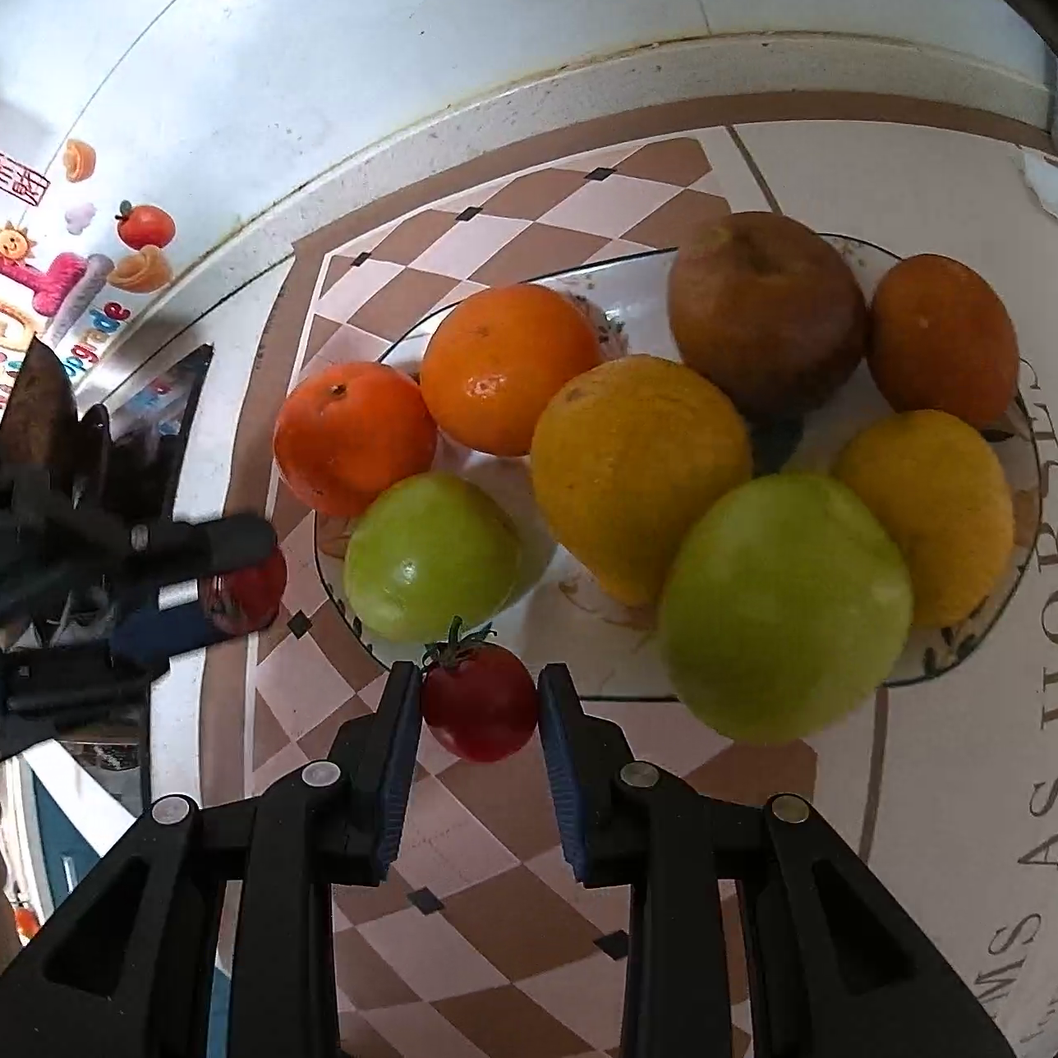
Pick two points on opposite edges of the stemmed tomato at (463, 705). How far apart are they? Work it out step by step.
Physical size ≈ 2.8 cm
Endpoints: (432, 734), (517, 658)
Size in pixels = √((517 − 432)² + (734 − 658)²) = 114 px
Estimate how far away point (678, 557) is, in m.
0.104
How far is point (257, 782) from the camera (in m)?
0.238
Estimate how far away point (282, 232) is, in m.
0.329
